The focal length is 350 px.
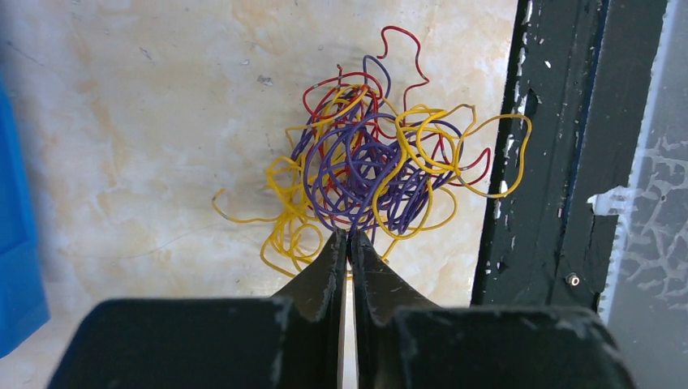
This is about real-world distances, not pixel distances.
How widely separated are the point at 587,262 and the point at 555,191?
6.9 cm

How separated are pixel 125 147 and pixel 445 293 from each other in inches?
9.20

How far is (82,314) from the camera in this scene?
0.670ft

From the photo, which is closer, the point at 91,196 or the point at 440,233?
the point at 91,196

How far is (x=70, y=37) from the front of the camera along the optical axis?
0.182 metres

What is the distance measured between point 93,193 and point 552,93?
1.017 feet

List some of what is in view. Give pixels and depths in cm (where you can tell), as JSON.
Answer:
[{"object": "bench", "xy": [122, 121], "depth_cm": 19.4}, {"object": "cables", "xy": [365, 174]}]

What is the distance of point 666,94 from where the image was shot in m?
0.276

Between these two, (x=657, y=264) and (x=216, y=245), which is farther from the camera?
(x=657, y=264)

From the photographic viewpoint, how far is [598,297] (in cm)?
29.2

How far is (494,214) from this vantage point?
262 millimetres

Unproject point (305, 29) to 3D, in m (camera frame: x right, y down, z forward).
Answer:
(-0.027, -0.099, 0.210)

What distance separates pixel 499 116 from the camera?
25.0cm

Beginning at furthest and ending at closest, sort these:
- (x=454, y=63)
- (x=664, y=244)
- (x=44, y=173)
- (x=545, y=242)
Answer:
(x=664, y=244) → (x=545, y=242) → (x=454, y=63) → (x=44, y=173)

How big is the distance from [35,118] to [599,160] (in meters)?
0.372

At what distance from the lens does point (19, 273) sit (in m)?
0.160

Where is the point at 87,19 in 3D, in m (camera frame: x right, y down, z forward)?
(-0.139, -0.093, 0.183)

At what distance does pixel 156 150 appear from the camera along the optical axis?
20.1 centimetres
